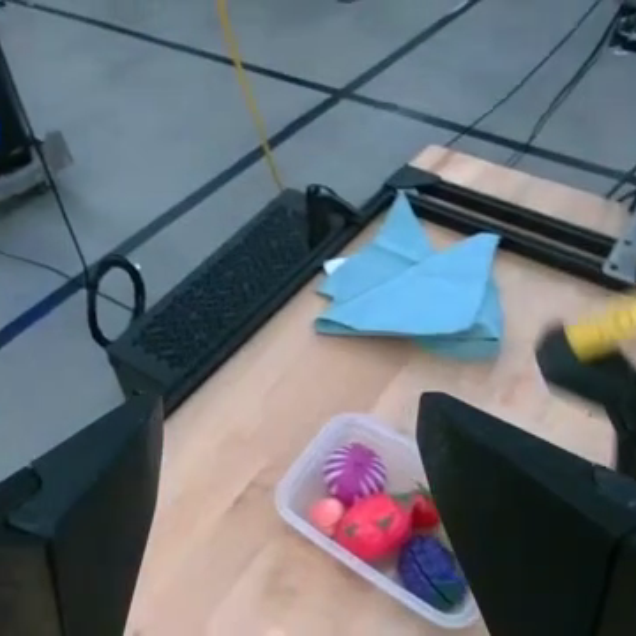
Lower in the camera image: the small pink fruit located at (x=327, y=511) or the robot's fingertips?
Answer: The small pink fruit located at (x=327, y=511)
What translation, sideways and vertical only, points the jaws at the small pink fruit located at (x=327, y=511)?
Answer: 6.1 centimeters right; 26.1 centimeters down
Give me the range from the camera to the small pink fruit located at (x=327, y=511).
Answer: About 48.6 centimeters
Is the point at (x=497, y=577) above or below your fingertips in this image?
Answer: Below
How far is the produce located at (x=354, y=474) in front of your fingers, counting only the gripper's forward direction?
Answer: About 32.2 centimeters
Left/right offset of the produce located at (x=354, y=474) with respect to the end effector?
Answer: 8.4 centimeters right
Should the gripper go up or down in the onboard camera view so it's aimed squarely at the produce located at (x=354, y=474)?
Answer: Down
